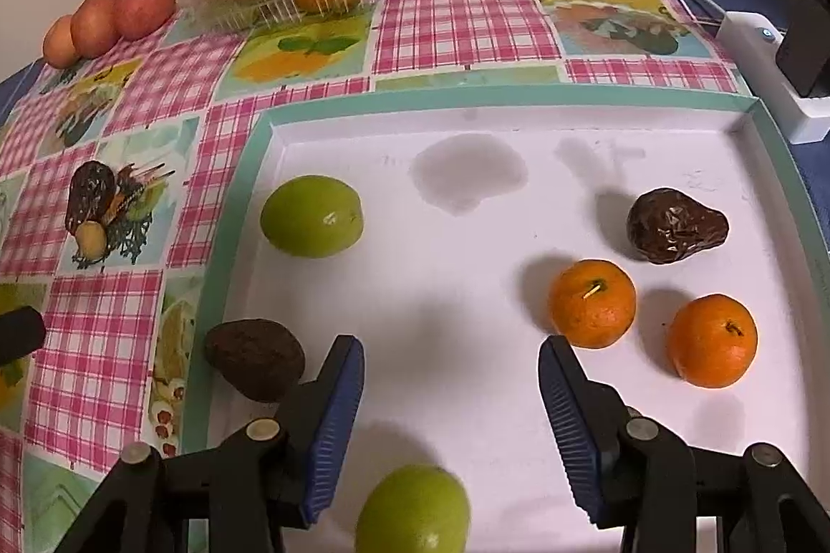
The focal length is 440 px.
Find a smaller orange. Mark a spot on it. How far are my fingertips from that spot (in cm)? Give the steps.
Where the fingertips would meet: pixel (451, 354), depth ≈ 12.9 cm
Smaller orange: pixel (591, 296), depth ≈ 15.7 cm
Ahead = object depth - fingertip depth = 15.7 - 12.9 = 2.8 cm
Right of the fingertips ≈ 5.3 cm
Down from the fingertips ≈ -1.3 cm
Straight-line distance = √(ahead² + right² + down²) = √(2.8² + 5.3² + (-1.3)²) = 6.1 cm
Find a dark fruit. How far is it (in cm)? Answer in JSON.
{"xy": [261, 360], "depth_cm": 15.6}
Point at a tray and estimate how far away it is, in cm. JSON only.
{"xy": [483, 189], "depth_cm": 21.8}
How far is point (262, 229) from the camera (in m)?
0.196
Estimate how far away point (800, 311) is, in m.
0.167
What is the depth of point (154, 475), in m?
0.059
